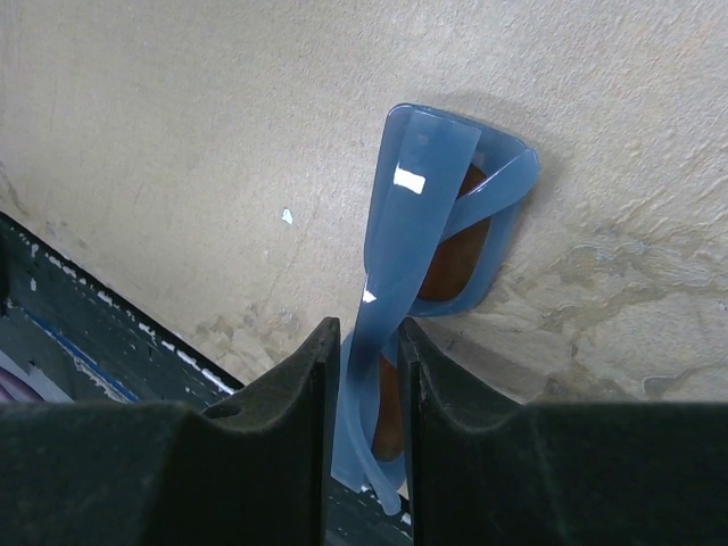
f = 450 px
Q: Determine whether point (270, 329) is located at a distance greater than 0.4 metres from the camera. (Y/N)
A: N
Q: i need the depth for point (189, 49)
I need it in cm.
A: It's roughly 17.3 centimetres from the lens.
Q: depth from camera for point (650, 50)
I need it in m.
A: The camera is 0.102 metres from point (650, 50).
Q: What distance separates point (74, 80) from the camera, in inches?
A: Its depth is about 8.5 inches.
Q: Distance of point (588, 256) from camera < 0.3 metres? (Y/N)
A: Y
